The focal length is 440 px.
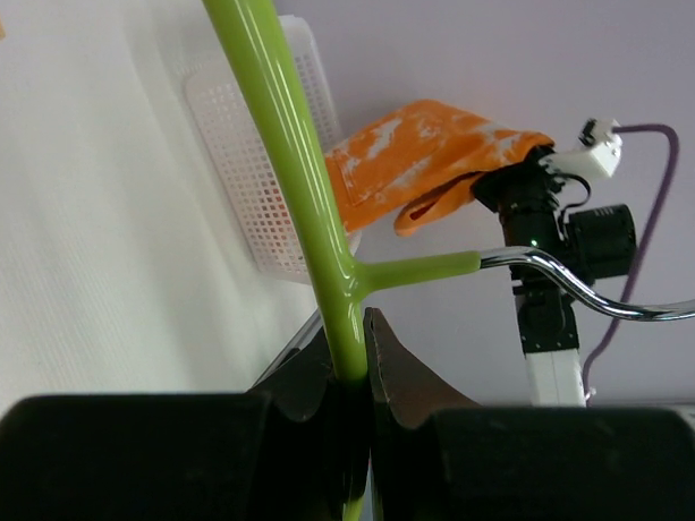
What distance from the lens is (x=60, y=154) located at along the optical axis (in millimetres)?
373

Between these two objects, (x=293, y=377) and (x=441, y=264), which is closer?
(x=293, y=377)

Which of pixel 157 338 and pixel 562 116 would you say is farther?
pixel 562 116

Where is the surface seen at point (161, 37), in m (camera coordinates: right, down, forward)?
(-0.213, -0.255, 0.507)

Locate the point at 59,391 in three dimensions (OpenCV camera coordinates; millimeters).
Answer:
(-226, 103, 346)

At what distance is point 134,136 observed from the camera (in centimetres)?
45.1

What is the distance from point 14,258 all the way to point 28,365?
8.0 centimetres

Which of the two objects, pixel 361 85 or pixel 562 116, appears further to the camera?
pixel 361 85

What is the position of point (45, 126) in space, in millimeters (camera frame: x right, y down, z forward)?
(-247, -110, 363)

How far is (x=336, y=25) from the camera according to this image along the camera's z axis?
2.410 ft

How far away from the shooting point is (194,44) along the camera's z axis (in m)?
0.565

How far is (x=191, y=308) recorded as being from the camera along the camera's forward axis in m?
0.501

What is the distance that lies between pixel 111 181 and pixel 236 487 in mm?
453

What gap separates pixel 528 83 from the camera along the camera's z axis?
679 millimetres

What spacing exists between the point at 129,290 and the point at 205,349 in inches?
5.01

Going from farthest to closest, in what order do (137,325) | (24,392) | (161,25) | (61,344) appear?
(161,25), (137,325), (61,344), (24,392)

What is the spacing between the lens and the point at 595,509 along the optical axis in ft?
0.093

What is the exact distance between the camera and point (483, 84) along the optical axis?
2.293 feet

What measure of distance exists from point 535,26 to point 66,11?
0.604 metres

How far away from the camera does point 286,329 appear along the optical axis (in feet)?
2.305

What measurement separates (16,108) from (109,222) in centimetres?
11.2

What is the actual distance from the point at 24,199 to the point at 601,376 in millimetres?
885

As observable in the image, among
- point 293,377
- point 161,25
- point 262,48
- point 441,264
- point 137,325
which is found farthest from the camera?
point 161,25
